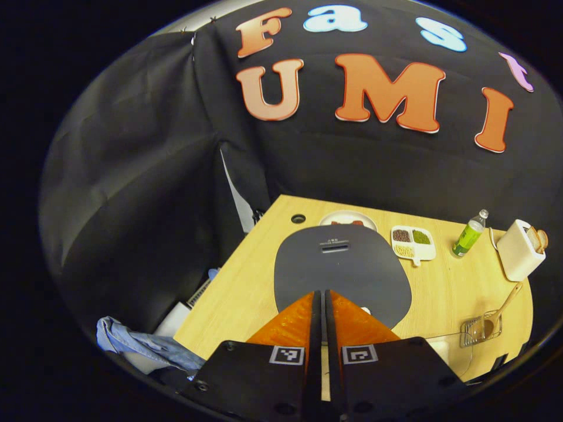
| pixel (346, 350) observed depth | 5.4 cm |
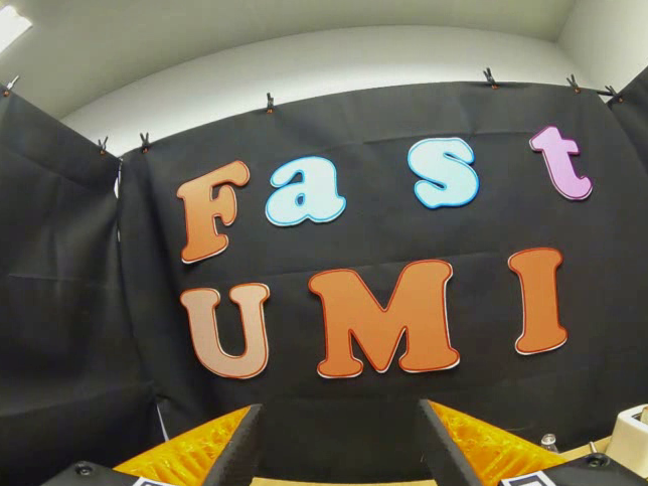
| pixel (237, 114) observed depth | 106.8 cm |
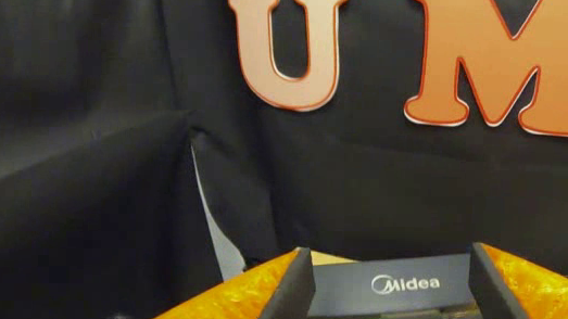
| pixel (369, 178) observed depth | 69.7 cm |
